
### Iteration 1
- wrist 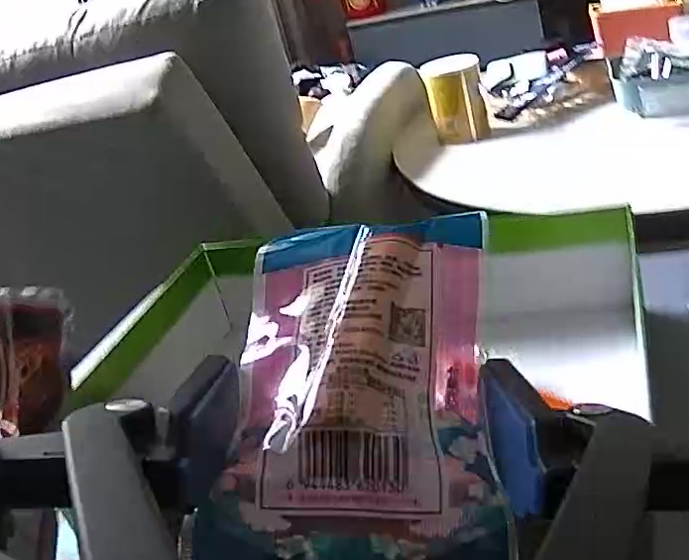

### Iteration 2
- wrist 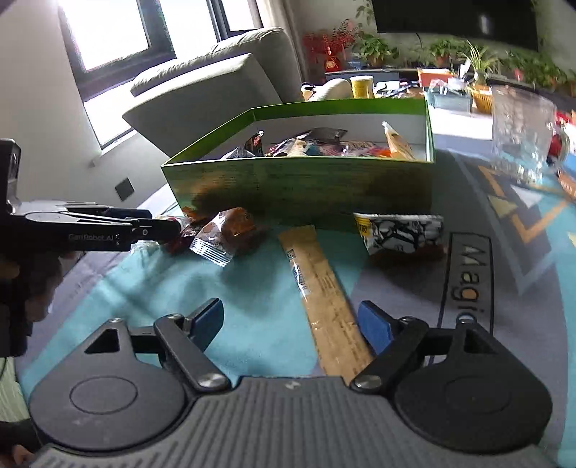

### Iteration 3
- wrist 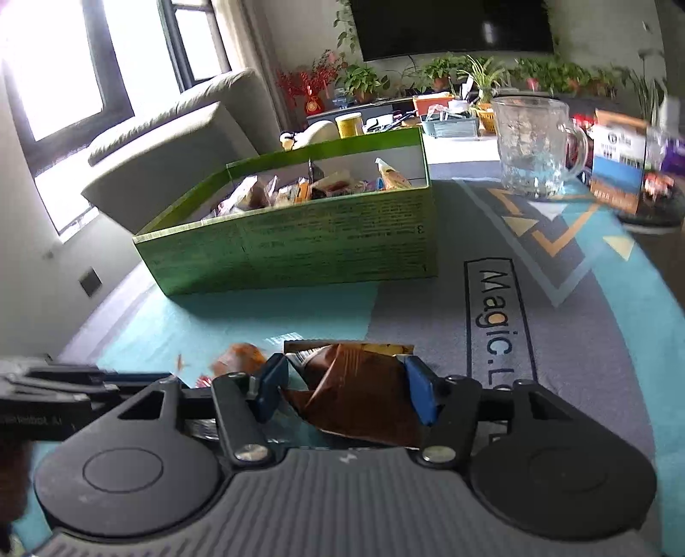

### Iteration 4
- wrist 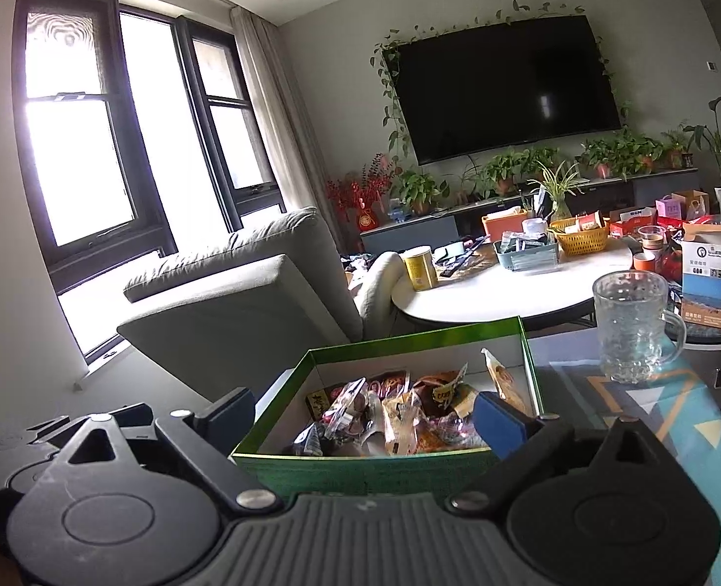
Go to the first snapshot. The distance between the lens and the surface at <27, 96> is 27 inches.
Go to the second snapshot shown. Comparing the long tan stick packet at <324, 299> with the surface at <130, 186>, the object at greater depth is the surface at <130, 186>.
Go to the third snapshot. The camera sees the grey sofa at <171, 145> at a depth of 22 inches.
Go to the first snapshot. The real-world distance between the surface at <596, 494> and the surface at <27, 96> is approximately 29 inches.
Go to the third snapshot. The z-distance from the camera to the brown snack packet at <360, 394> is 5 inches.
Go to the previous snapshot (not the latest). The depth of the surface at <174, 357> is 9 inches.
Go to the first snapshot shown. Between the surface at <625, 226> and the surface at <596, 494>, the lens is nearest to the surface at <596, 494>.
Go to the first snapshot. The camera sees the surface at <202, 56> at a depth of 28 inches.
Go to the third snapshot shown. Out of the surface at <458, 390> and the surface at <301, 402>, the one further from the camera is the surface at <301, 402>.
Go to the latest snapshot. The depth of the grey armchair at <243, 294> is 26 inches.
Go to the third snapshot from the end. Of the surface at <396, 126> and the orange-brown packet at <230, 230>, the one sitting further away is the surface at <396, 126>.
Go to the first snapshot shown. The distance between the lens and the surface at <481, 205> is 33 inches.
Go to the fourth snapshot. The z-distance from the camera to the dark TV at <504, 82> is 82 inches.
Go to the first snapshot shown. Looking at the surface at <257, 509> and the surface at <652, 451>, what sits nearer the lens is the surface at <652, 451>.
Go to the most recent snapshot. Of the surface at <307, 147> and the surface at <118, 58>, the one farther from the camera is the surface at <307, 147>.
